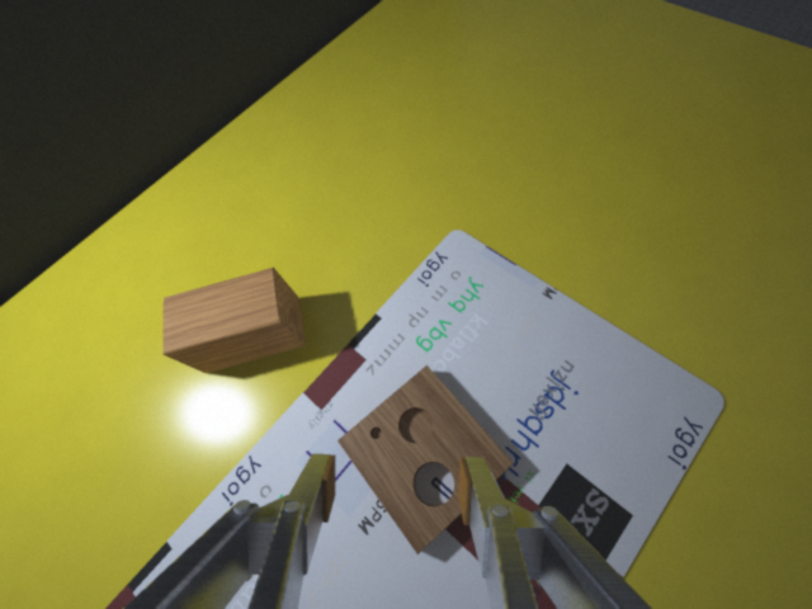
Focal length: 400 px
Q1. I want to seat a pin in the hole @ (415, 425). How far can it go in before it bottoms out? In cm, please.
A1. About 1.0 cm.

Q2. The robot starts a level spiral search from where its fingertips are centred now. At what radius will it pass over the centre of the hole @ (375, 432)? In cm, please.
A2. About 6.0 cm.

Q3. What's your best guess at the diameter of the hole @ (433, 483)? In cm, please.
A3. About 3.4 cm.

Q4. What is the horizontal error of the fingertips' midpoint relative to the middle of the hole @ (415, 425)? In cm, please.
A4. About 4.6 cm.

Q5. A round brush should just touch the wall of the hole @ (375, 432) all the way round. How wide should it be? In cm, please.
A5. About 1.0 cm.

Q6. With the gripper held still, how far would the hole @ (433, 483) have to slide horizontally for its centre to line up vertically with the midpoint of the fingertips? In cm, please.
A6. About 0.5 cm.

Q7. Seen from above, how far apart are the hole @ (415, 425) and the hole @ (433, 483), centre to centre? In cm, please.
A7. About 4.9 cm.

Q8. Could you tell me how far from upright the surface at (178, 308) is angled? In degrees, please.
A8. About 90 degrees.

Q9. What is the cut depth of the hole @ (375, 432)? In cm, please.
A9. About 0.7 cm.

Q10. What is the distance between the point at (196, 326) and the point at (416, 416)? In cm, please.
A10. About 21.7 cm.

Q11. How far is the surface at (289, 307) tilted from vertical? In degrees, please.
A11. About 0 degrees.

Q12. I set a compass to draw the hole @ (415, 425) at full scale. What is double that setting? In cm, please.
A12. About 3.1 cm.

